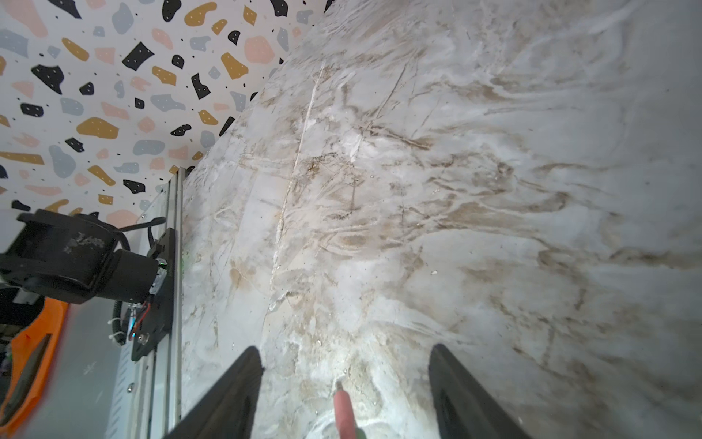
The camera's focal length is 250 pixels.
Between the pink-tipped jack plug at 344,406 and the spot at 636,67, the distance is 26.3 centimeters.
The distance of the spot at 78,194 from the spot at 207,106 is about 33.2 centimeters.
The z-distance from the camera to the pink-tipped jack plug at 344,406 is 15.2 centimeters.
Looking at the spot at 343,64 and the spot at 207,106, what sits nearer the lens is the spot at 343,64.
